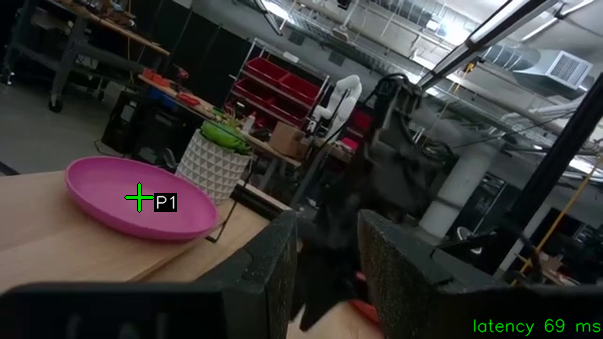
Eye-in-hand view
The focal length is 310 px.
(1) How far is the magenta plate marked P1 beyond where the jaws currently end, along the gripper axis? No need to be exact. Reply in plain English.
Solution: Counting only the direction the gripper points, the magenta plate marked P1 is ahead of the jaw tips by 31 cm.
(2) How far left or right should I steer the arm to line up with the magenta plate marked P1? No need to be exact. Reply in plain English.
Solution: The horizontal offset in the image from the tool tip to the magenta plate marked P1 is 25 cm left.
